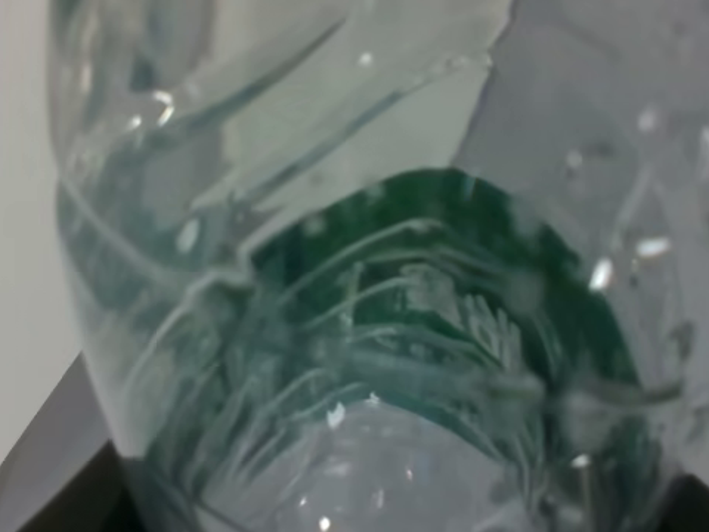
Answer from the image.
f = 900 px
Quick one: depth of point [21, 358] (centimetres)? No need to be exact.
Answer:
I'd say 26 centimetres.
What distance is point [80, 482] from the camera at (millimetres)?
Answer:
The camera is 109 millimetres from point [80, 482].
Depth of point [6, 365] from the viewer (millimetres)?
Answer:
259 millimetres from the camera.
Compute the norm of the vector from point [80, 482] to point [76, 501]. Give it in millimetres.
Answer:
Estimated: 4 millimetres.
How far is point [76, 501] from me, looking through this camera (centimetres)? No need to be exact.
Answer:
Point [76, 501] sits about 11 centimetres away.
